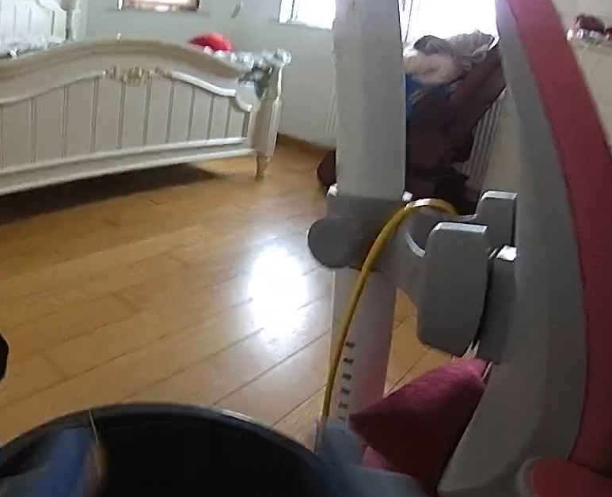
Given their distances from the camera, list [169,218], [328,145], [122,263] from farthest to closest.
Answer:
1. [328,145]
2. [169,218]
3. [122,263]

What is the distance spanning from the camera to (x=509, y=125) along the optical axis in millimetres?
2115

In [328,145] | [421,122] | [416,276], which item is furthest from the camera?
[328,145]

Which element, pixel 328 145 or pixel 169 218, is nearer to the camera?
pixel 169 218

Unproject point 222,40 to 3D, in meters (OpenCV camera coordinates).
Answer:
(-0.374, -1.059, 2.285)

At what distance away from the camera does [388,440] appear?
0.389m

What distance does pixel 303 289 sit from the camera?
1.552 m

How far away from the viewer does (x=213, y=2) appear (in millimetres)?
3600

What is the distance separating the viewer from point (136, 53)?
1.723 metres

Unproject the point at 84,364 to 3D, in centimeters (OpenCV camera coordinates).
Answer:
(-48.8, 25.4, 97.8)

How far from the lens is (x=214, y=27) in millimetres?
3630

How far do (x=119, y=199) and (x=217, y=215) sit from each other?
425 millimetres

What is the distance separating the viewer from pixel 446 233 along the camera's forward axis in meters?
0.341

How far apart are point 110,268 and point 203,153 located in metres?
1.030

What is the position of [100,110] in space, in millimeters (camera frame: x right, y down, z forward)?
(-758, -550, 1697)

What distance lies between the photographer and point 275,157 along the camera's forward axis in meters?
3.177

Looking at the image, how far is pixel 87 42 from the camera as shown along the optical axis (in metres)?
1.526

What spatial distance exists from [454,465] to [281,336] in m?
0.951

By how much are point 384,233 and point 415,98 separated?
2.060 meters

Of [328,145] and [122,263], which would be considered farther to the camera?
[328,145]

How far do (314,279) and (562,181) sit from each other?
4.628ft

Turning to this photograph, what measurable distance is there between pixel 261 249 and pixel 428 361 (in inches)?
29.22

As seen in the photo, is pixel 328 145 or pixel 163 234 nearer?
pixel 163 234
